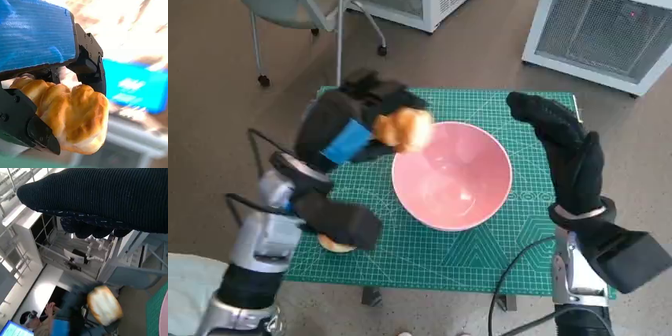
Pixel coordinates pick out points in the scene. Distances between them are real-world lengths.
Prompt: From the spot at (156, 109), how far is the spot at (158, 95)? Answer in a sentence.
Response: A string stretched from the spot at (156, 109) to the spot at (158, 95) would measure 11.1 cm.

Prompt: what is distance of the spot at (156, 109) to the camera
Answer in a sentence.
Response: The spot at (156, 109) appears at a camera distance of 117.3 cm.

Prompt: Find the distance between the spot at (138, 137) and the camera. Answer in a sentence.
Response: The estimated depth of the spot at (138, 137) from the camera is 102.5 cm.

Prompt: distance between the spot at (116, 125) and the spot at (137, 72)? Answer in a sentence.
Response: The straight-line distance between the spot at (116, 125) and the spot at (137, 72) is 49.0 cm.

